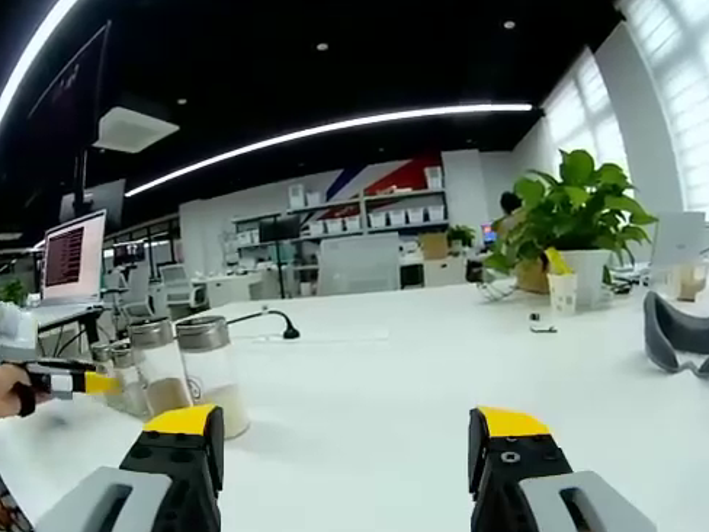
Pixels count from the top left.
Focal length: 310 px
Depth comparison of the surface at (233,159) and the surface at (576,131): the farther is the surface at (233,159).
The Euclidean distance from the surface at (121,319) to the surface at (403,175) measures 4.74 metres.
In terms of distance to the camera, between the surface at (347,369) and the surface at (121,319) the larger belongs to the surface at (121,319).
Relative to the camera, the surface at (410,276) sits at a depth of 3.29 metres.
